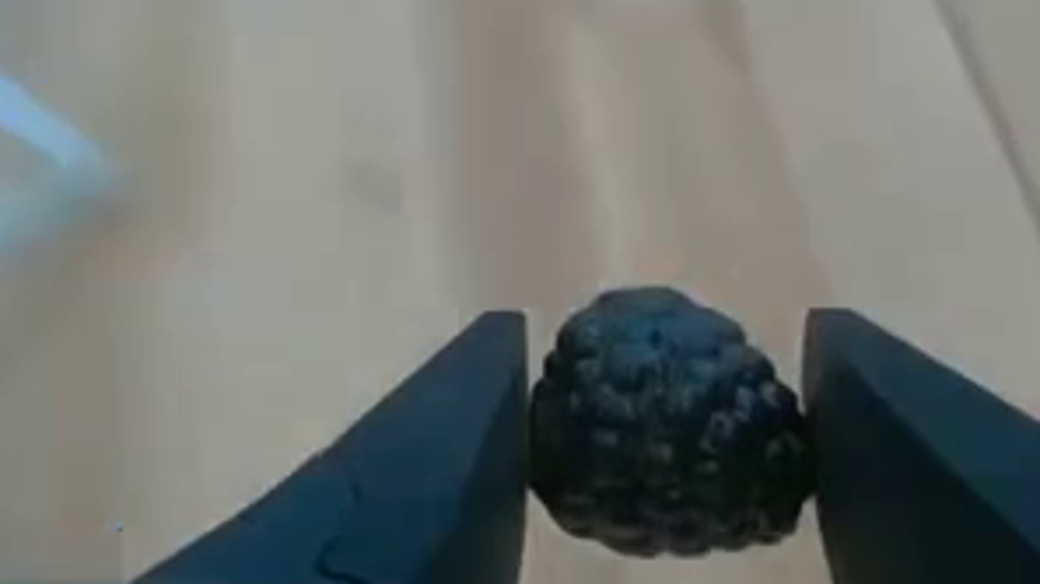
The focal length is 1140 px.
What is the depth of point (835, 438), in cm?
9.4
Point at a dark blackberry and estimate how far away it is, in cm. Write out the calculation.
Pixel: (667, 417)
Edge pixels: (670, 292), (670, 550)
Size in pixels = 550 − 292 = 258 px
Real size ≈ 2.3 cm
Depth = focal length × real size / size in pixels = 1140 × 2.3 / 258 = 10.2 cm
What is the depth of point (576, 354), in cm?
10.1
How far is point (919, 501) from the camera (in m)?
0.078
